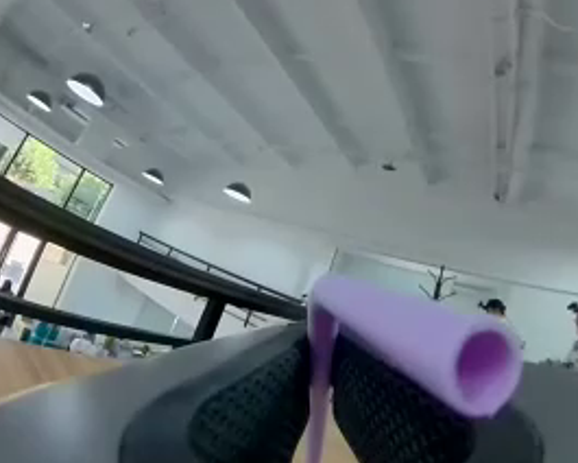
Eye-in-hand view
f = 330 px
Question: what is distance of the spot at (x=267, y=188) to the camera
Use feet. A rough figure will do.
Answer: 22 ft

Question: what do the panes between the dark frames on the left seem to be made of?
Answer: they look like glass.

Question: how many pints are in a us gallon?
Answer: eight pints

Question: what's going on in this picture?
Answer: a gripper with black textured fingers is holding a purple tube-shaped thing in a big bright room with a white ceiling, hanging lamps and a couple of people in the background.

